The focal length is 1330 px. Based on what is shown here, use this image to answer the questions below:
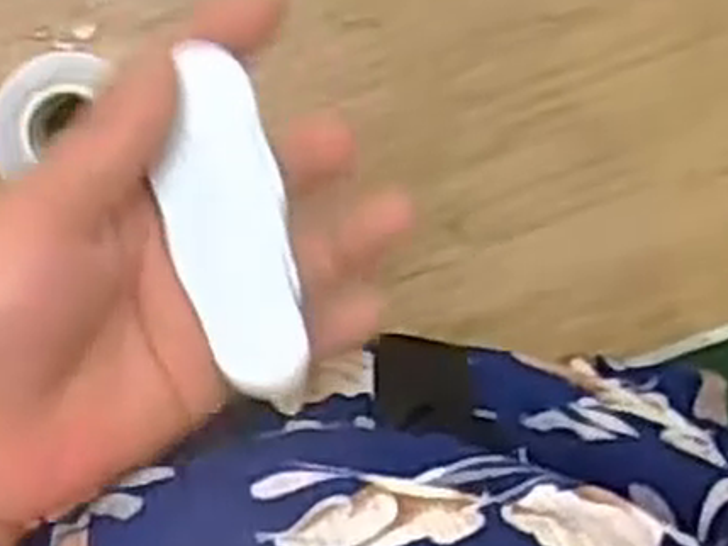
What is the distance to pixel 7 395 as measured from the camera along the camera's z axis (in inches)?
12.07

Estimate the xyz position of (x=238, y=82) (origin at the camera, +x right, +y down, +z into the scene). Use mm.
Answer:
(-32, -48, 334)

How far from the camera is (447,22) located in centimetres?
51.8

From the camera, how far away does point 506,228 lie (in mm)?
526

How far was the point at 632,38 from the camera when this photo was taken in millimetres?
529

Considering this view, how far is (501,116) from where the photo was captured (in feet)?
1.718

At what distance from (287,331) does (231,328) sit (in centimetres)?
1.5

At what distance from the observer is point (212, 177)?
337 mm

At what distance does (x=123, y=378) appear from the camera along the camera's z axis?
13.16 inches

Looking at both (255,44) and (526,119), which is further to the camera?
(526,119)

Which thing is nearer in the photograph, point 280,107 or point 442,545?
point 442,545

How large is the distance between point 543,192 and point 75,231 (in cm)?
25.5

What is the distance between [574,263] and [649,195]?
40 mm

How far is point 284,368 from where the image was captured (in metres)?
0.341

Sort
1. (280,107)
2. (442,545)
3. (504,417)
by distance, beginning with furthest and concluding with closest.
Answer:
(280,107)
(504,417)
(442,545)

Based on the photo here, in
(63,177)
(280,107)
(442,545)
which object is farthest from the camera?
(280,107)

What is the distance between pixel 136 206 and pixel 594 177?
243 mm

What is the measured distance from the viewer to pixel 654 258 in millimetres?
532

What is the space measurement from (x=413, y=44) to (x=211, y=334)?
0.690ft

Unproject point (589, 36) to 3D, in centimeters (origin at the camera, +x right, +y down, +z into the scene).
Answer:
(8.7, -9.2, 52.7)

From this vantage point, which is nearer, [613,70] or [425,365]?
[425,365]

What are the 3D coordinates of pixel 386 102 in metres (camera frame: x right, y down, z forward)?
(0.008, -0.066, 0.518)

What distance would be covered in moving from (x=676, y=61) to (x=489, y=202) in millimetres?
91
